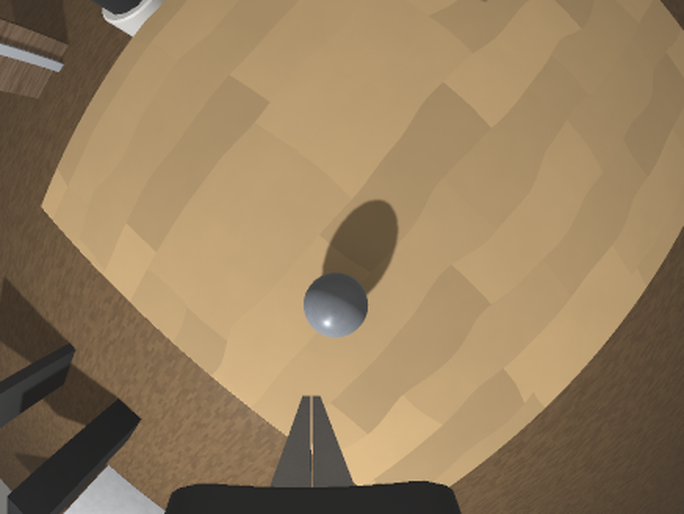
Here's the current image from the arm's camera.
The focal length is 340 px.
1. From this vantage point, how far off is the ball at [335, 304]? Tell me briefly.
Around 26.6 centimeters.
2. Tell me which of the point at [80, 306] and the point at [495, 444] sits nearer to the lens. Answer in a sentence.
It looks like the point at [495, 444] is nearer.
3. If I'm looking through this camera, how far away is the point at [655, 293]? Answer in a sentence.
Its depth is about 119.1 centimeters.
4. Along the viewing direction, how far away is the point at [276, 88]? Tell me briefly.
29.8 centimeters, roughly.
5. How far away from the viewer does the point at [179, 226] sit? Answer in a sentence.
It's about 32.1 centimeters away.
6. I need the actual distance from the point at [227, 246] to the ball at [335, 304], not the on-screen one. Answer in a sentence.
The distance is about 13.0 centimeters.
